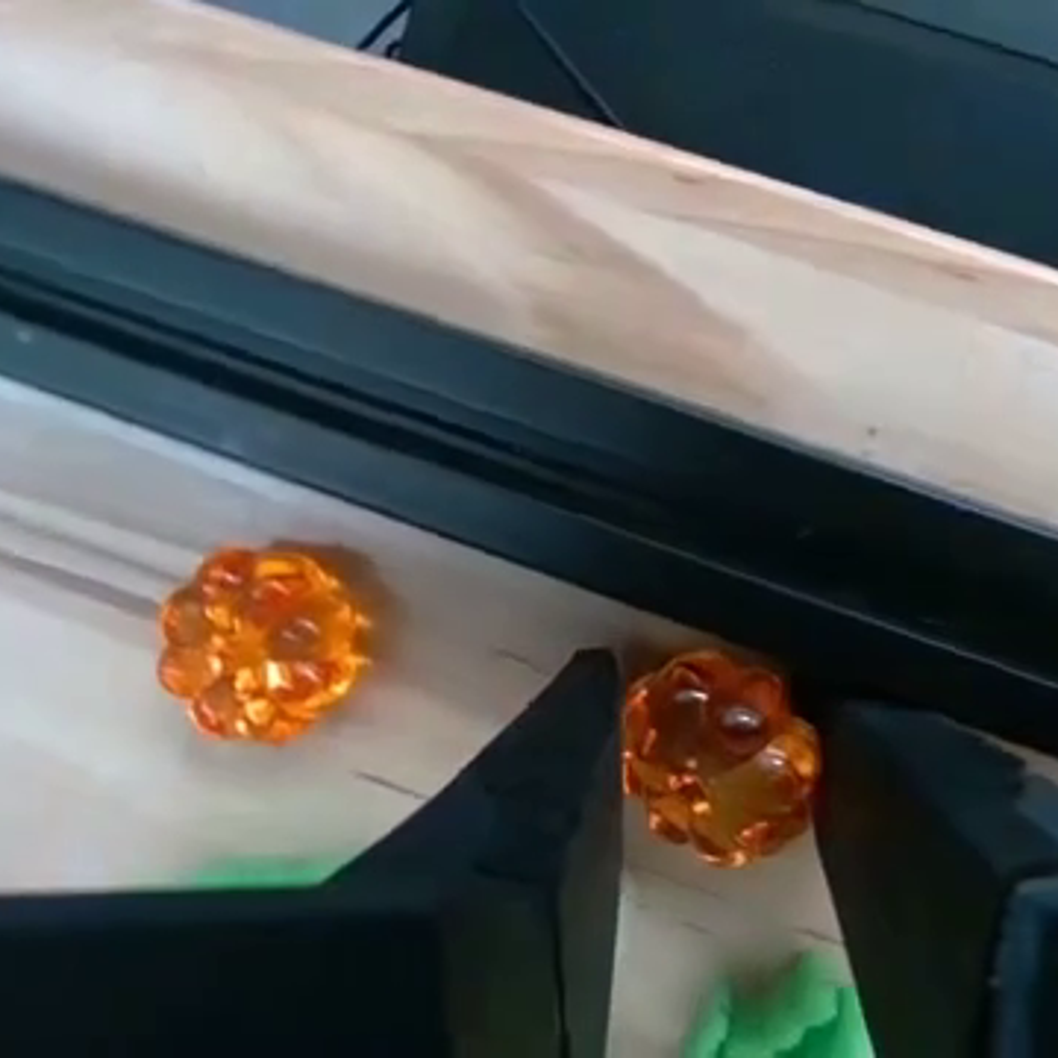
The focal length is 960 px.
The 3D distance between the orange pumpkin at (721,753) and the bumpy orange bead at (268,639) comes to 5.3 cm.
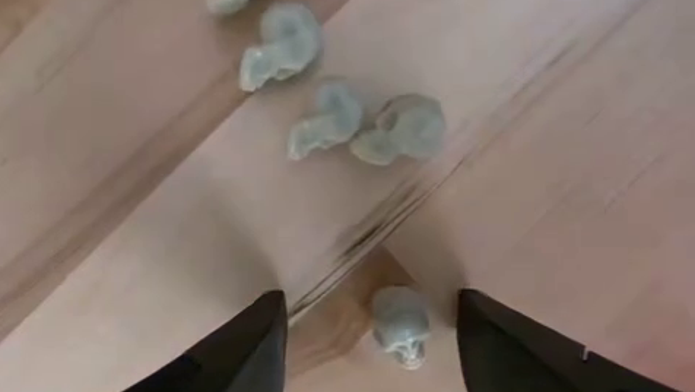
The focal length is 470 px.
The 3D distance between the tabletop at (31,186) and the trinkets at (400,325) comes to 8.6 cm.
